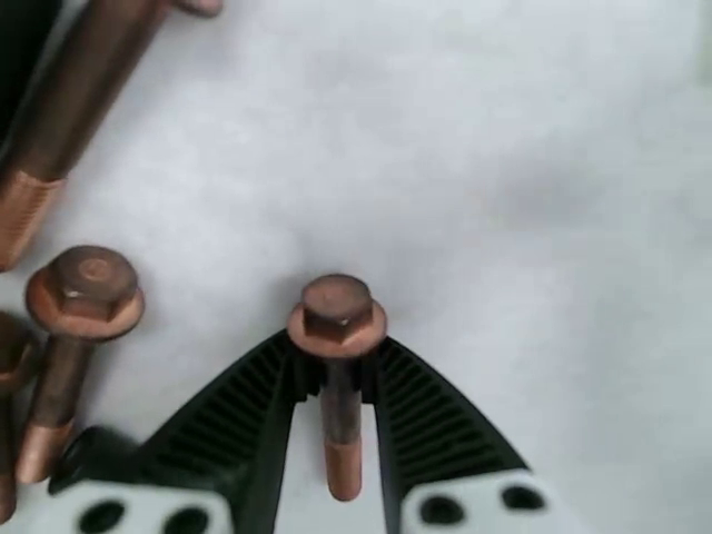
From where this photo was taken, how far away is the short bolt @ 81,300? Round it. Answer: about 10 centimetres
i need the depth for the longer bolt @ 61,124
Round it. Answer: about 8 centimetres
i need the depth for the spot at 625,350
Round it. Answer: about 13 centimetres
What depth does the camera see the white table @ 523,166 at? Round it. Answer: about 10 centimetres
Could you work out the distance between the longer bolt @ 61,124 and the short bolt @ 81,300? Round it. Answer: about 3 centimetres
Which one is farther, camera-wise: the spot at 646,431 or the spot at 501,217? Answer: the spot at 646,431
